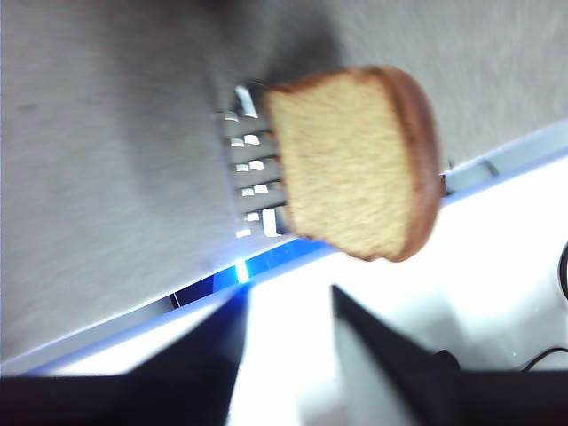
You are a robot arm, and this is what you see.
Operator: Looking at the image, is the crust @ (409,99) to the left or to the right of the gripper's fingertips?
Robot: right
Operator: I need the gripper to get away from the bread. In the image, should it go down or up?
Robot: down
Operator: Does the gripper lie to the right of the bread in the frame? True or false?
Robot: False.
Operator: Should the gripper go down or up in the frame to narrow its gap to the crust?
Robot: up
